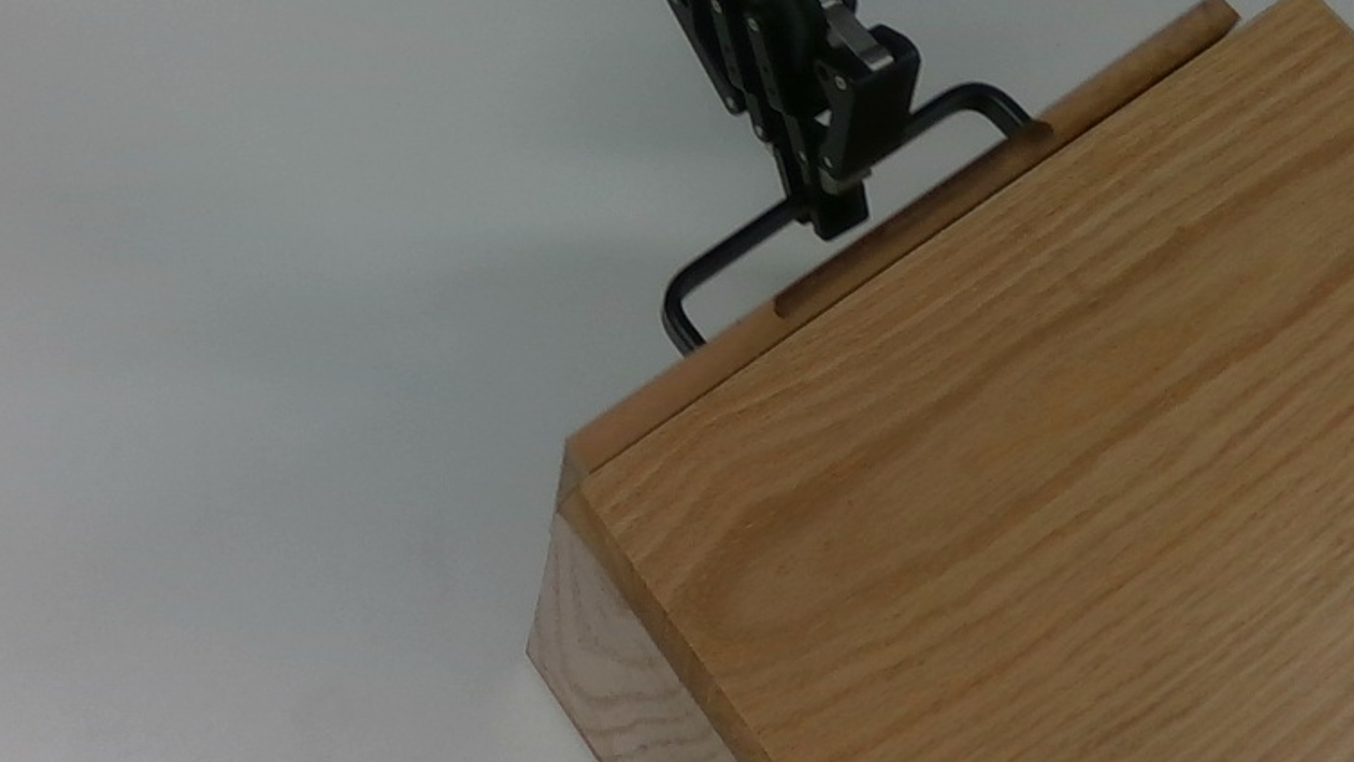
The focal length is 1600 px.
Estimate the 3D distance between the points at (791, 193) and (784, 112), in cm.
5.7
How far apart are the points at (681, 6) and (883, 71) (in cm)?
11.8
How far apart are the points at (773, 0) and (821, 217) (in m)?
0.096
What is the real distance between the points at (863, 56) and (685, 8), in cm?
11.0
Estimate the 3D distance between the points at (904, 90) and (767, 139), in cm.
8.0
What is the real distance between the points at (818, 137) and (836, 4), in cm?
6.0
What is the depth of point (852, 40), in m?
0.537
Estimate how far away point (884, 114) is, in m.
0.552
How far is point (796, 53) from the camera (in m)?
0.558
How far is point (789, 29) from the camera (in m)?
0.555
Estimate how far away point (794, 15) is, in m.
0.546
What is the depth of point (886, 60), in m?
0.532
